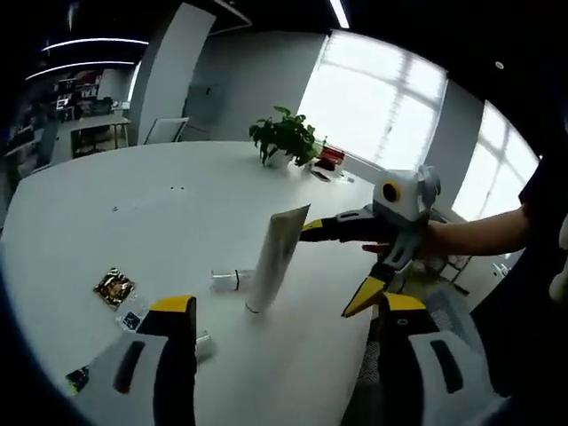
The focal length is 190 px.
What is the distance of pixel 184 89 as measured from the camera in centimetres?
204.6

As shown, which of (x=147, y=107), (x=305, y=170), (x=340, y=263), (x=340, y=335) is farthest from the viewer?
(x=147, y=107)

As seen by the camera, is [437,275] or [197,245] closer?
[197,245]

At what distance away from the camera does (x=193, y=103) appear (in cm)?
278.8

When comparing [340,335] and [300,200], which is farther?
[300,200]

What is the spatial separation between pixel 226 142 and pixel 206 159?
563 mm

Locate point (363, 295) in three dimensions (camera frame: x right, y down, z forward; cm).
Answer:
(7.2, 7.9, 15.7)

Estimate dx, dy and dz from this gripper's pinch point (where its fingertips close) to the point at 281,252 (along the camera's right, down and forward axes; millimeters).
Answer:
(-4, -9, 64)

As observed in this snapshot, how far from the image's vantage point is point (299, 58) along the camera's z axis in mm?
2002

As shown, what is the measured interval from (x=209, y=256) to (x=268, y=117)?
8.427 feet

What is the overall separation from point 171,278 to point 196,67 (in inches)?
160.06

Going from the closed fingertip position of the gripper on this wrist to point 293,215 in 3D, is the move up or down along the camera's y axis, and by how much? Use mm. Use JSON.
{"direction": "up", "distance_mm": 48}

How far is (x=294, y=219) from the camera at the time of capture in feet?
0.59

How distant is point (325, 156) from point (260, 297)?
1547 mm

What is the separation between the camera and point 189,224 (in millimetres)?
388

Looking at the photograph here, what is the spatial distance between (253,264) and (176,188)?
359 mm

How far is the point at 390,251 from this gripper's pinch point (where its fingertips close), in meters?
0.14

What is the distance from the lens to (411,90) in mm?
1653

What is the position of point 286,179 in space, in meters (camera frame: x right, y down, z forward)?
(-0.010, -0.159, 0.907)

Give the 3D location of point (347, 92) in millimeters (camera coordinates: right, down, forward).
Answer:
(774, -1566, 2009)

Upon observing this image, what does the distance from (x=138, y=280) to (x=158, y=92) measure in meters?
2.75

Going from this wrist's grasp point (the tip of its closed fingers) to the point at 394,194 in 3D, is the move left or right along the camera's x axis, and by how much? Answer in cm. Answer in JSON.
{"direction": "right", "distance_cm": 12.9}

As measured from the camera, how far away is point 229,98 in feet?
8.35

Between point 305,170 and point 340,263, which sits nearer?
point 340,263

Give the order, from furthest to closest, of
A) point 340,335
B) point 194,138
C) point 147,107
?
point 194,138, point 147,107, point 340,335

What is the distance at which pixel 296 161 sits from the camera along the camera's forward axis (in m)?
1.06

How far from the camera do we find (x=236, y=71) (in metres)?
2.35
